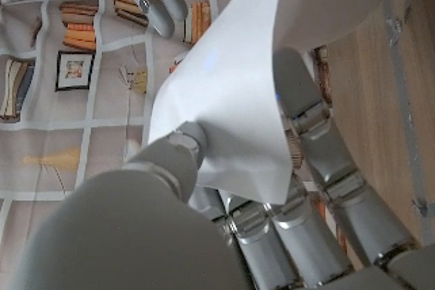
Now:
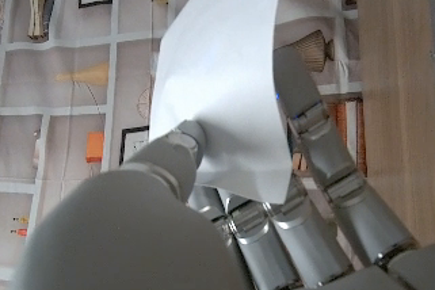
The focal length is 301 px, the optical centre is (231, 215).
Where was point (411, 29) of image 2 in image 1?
[388, 158]
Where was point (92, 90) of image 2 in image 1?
[60, 175]
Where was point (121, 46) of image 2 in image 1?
[95, 132]
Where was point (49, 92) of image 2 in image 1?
[14, 175]
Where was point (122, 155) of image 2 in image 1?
hidden
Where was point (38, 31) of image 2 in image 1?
[10, 112]
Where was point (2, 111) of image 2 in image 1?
out of view
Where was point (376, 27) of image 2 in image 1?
[351, 137]
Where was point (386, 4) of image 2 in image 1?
[361, 121]
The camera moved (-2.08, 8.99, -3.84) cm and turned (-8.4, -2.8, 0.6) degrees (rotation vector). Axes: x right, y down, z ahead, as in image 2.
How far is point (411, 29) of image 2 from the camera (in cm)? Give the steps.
Match in image 1: (388, 158)
Lens distortion: small, but non-square pixels can throw off triangulation
Depth by eye ≈ 33.9 cm
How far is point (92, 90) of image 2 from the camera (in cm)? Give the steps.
Match in image 1: (60, 175)
Lens distortion: small, but non-square pixels can throw off triangulation
Depth by eye ≈ 67.6 cm
